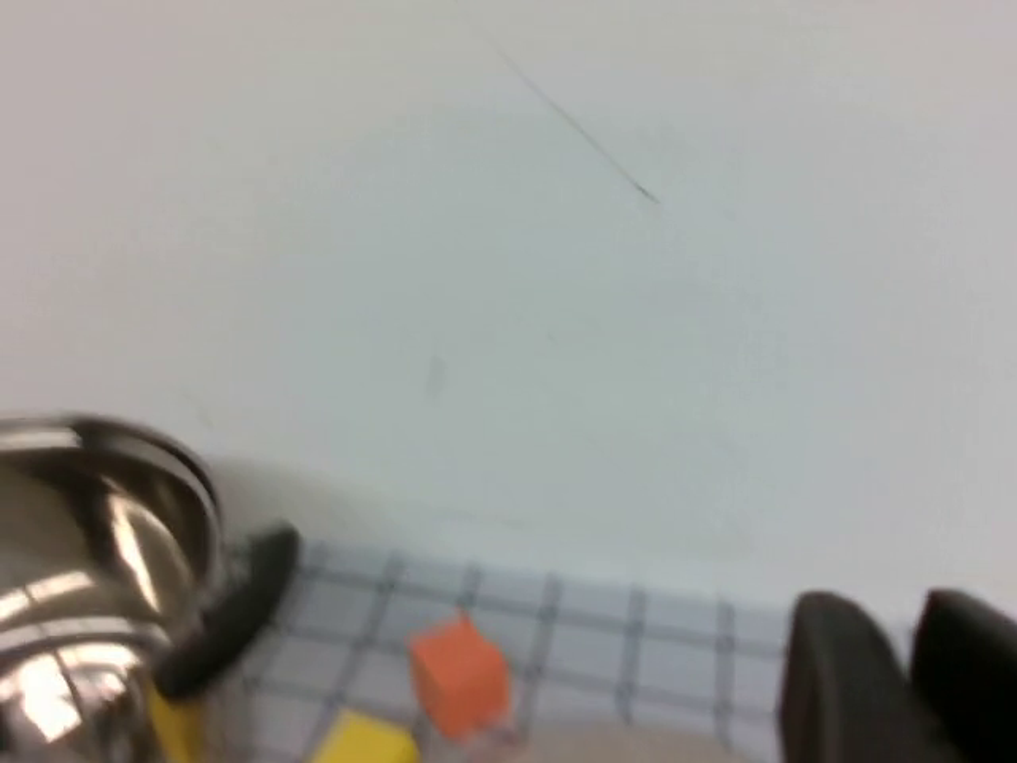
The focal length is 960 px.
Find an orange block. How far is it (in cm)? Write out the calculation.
Pixel: (461, 671)
Edge pixels: (436, 626), (483, 725)
Apparent span = sqrt((483 - 436)**2 + (725 - 626)**2) = 110 px
Real span ~ 5.2 cm
Distance = focal length * real span / apparent span = 960 * 5.2 / 110 = 45.4 cm
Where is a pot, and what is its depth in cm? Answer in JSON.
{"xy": [124, 611], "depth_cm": 48.7}
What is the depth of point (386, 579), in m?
0.558
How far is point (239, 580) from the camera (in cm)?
34.4
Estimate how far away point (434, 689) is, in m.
0.459
